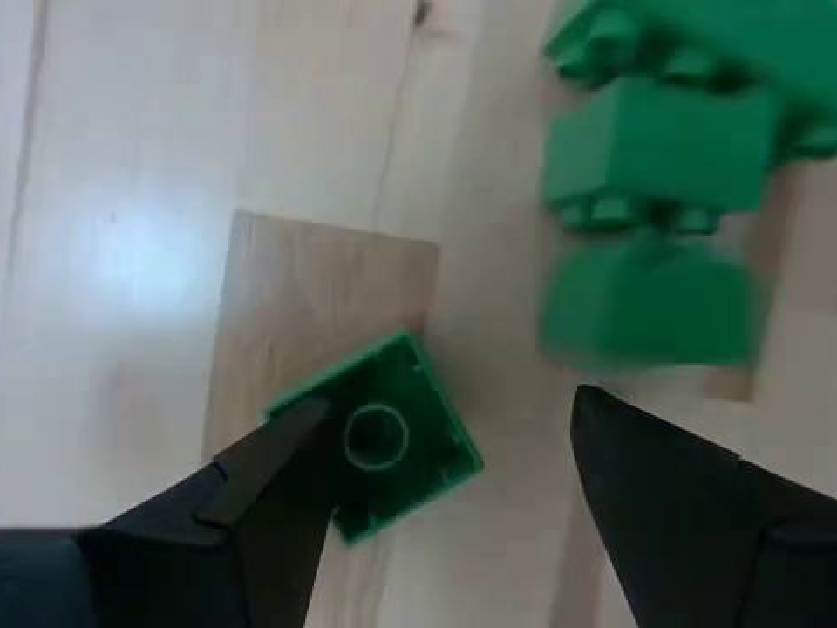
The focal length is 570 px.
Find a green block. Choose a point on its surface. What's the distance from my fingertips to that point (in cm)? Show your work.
Where the fingertips would meet: at (453, 419), depth ≈ 11.0 cm
Green block: at (408, 450), depth ≈ 11.4 cm
Forward = object depth - fingertip depth = 11.4 - 11.0 = 0.4 cm
Right of the fingertips ≈ -0.8 cm
Down from the fingertips ≈ 0.7 cm
Distance = √(forward² + right² + down²) = √(0.4² + (-0.8)² + 0.7²) = 1.1 cm
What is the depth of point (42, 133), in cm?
11.3
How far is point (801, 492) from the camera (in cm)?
6.5
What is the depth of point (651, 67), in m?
0.11
